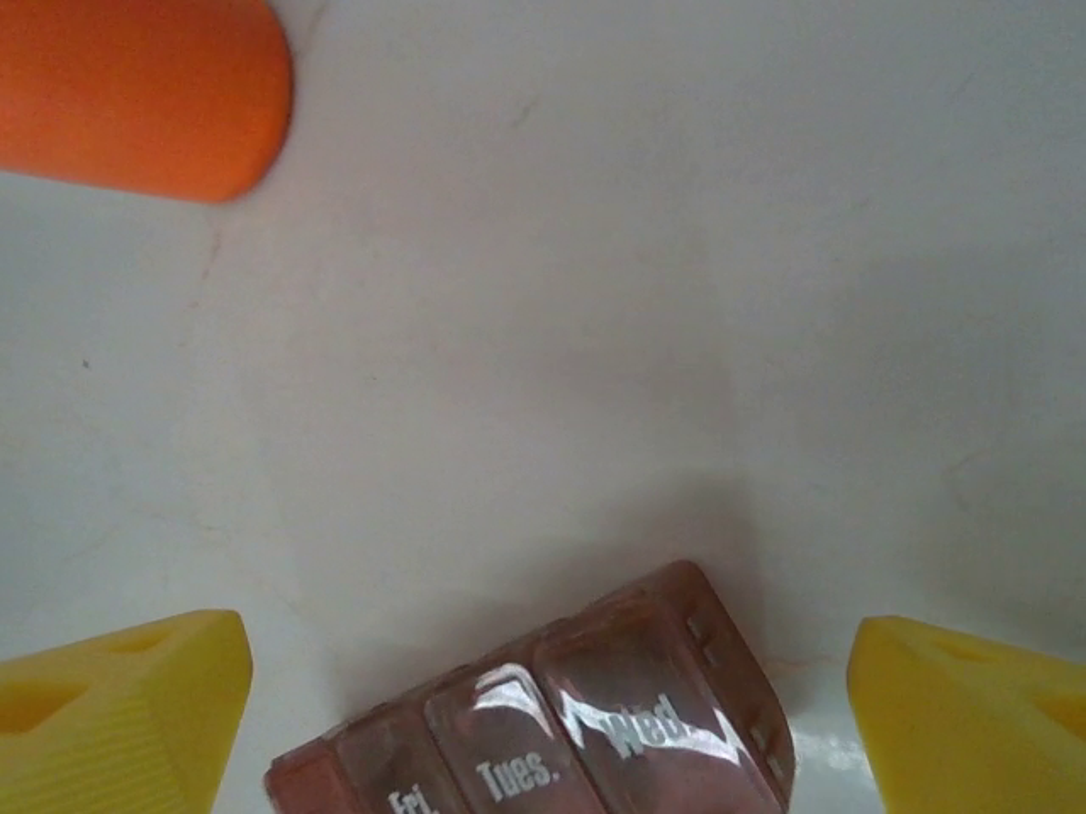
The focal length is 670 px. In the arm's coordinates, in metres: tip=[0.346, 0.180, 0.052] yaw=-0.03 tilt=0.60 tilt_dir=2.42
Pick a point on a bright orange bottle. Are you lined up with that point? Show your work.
Bright orange bottle: pixel (156, 97)
Where the gripper would land if it went straight down: (595, 605)
Gap right in the image ≈ -0.088 m
Gap up in the image ≈ 0.089 m
Image right, in the arm's axes = (cos(yaw), sin(yaw)) = (cos(-0.03), sin(-0.03)) = (1.000, -0.030)
Image up, in the arm's axes = (-sin(yaw), cos(yaw)) = (0.030, 1.000)
Move = gap right × image right + gap up × image up = -0.088 × (1.000, -0.030) + 0.089 × (0.030, 1.000) = (-0.085, 0.092) m
Goal = tip + move = (0.346, 0.180) + (-0.085, 0.092) = (0.261, 0.272) m
Distance to move = √((-0.085)² + 0.092²) = 0.125 m
Lined up (within 0.02 m)? 0.125 ≥ 0.02, so no
